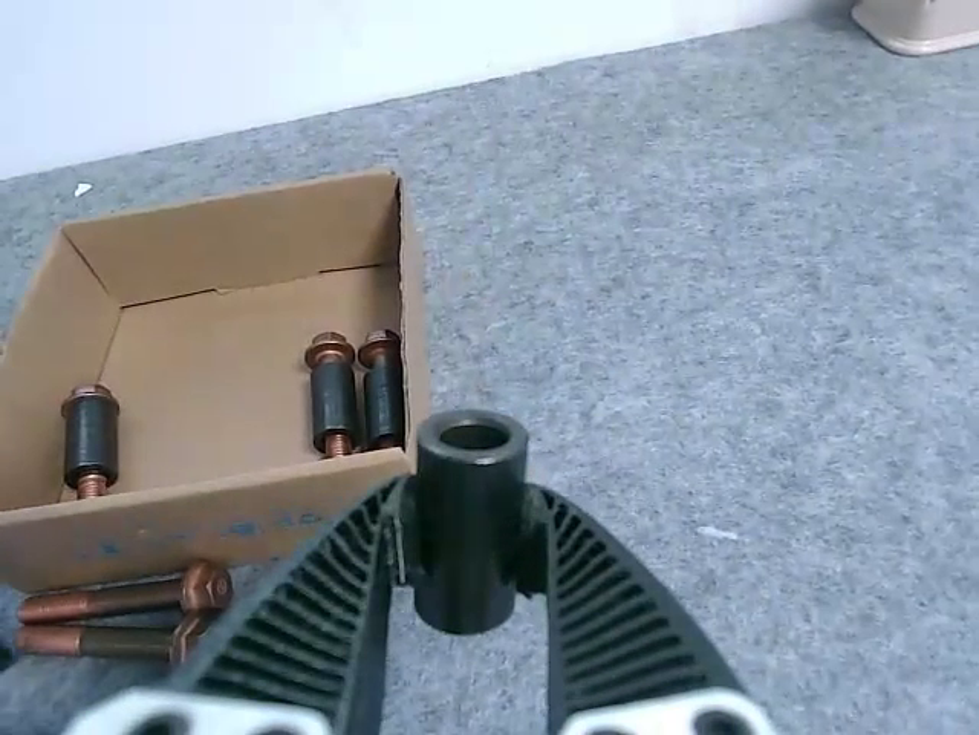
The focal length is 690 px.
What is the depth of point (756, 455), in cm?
25.4
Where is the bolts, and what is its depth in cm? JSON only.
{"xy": [124, 599], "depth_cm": 23.8}
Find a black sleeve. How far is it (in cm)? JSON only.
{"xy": [467, 461], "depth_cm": 10.0}
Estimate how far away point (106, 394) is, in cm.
28.8
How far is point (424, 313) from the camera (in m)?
0.319
